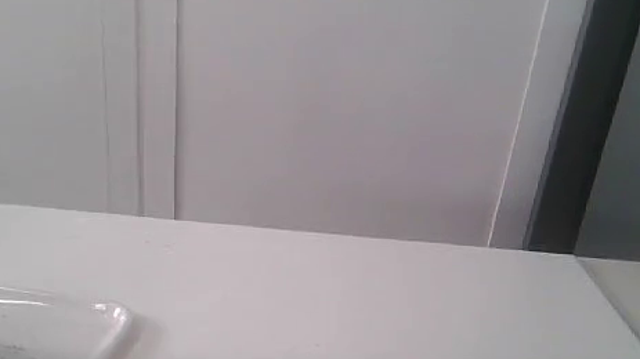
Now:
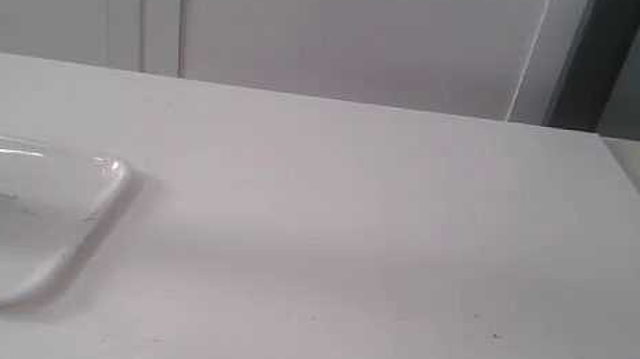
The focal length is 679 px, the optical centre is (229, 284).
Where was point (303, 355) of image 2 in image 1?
out of view
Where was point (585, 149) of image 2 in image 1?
[562, 272]
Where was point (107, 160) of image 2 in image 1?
[109, 307]
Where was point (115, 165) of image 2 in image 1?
[117, 311]
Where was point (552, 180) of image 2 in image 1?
[533, 304]
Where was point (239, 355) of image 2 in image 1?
out of view
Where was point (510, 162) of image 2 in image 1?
[492, 288]
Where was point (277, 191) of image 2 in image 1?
[270, 328]
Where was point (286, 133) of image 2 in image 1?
[278, 269]
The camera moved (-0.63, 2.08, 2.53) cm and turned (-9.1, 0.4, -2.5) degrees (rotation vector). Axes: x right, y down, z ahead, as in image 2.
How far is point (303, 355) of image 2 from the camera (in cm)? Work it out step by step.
Same point in image 1: out of view, so can't triangulate
Depth by eye ≈ 37.5 cm
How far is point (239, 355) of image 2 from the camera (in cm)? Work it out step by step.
Same point in image 1: out of view, so can't triangulate
Depth by eye ≈ 37.0 cm
